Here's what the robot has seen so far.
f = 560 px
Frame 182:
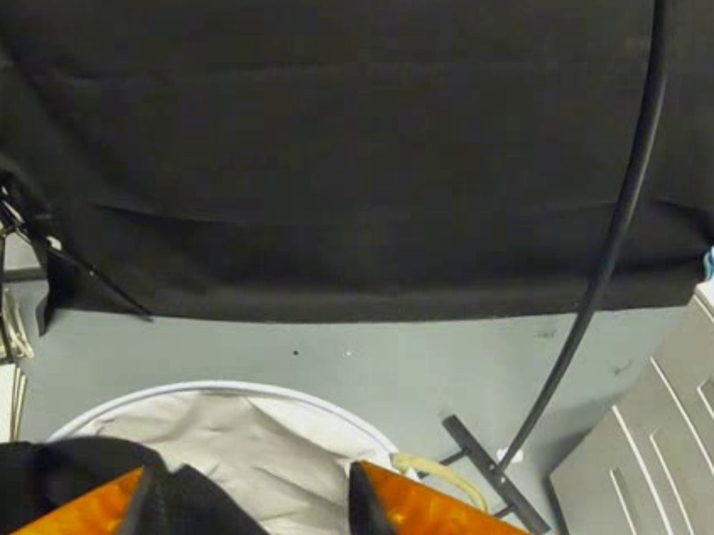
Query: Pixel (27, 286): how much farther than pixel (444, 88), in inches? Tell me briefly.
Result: Depth difference is 15.4 inches.
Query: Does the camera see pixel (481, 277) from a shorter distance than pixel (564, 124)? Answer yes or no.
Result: no
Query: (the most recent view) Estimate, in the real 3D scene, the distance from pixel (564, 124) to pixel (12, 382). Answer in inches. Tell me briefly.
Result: About 50.8 inches.
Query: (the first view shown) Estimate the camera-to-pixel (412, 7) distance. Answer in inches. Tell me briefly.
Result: I'd say 27.8 inches.
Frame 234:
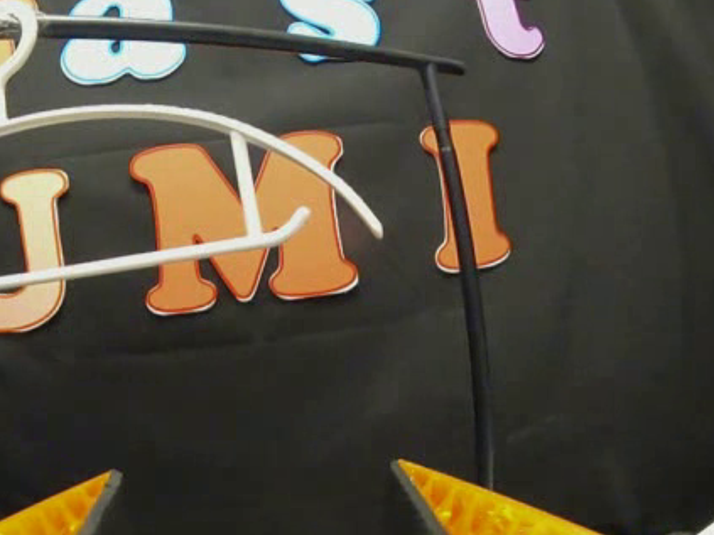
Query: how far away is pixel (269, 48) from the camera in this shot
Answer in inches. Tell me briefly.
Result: The camera is 16.1 inches from pixel (269, 48).
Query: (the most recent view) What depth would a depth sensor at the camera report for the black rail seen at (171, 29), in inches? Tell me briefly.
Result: The camera is 13.5 inches from the black rail seen at (171, 29).
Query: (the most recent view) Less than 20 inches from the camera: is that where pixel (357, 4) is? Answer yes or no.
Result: no
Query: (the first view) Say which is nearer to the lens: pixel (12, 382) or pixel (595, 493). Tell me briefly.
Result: Closer: pixel (595, 493)
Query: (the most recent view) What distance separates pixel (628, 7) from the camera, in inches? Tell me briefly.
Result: 44.9 inches, roughly.
